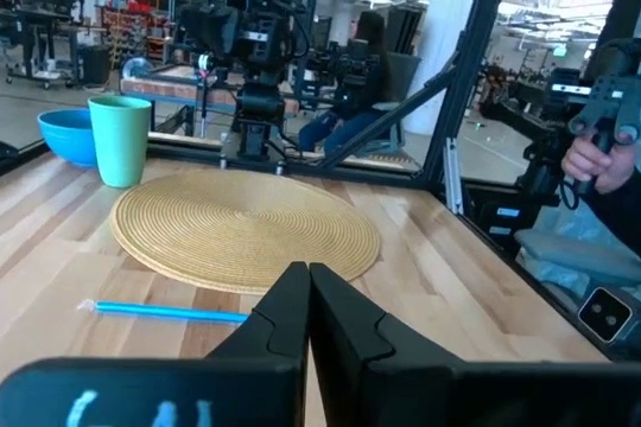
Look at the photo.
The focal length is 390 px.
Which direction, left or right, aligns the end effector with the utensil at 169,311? The side of the gripper that the utensil at 169,311 is on is the left.
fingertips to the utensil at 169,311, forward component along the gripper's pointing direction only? Only counting the approach direction, the utensil at 169,311 is forward of the fingertip plane by 202 mm.
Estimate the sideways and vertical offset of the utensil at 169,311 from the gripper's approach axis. The alignment correction needed for the utensil at 169,311 in gripper coordinates is 110 mm to the left and 144 mm down.
